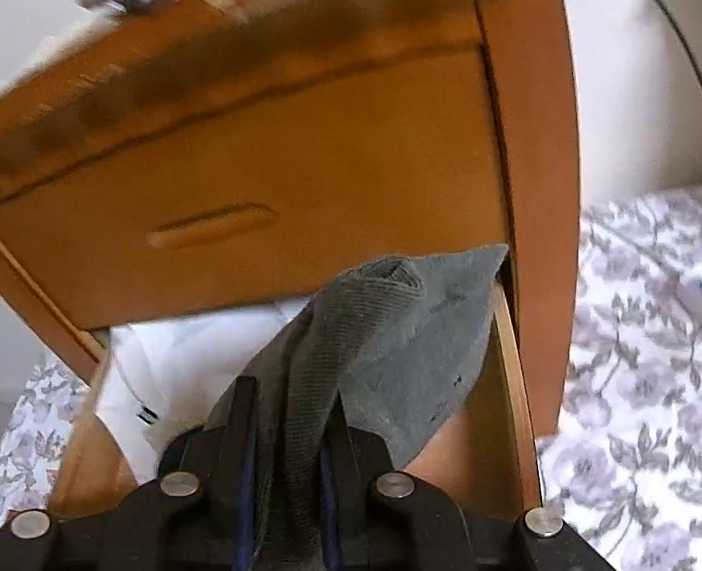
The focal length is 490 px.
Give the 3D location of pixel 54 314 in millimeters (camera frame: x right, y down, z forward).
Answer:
(-266, 30, 379)

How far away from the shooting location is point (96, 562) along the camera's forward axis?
5.8cm

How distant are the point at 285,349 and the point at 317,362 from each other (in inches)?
0.48

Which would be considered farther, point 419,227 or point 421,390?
point 419,227

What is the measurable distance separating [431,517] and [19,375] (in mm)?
1637

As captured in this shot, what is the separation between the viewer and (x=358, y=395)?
0.385 ft

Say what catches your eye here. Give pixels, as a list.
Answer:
- black cable (701, 83)

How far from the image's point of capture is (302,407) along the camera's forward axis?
0.105 meters

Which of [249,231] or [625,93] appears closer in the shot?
[249,231]

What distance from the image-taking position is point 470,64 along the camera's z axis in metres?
0.226

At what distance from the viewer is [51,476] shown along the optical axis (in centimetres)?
61.7

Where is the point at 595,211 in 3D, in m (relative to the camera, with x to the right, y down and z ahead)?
(0.380, -0.107, 0.676)

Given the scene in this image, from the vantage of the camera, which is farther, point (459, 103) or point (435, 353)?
point (459, 103)

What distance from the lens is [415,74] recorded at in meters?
0.232

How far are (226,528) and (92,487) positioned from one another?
37.8 cm

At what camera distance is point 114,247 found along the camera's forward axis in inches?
12.81

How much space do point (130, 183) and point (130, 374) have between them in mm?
192

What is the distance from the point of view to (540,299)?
13.33 inches
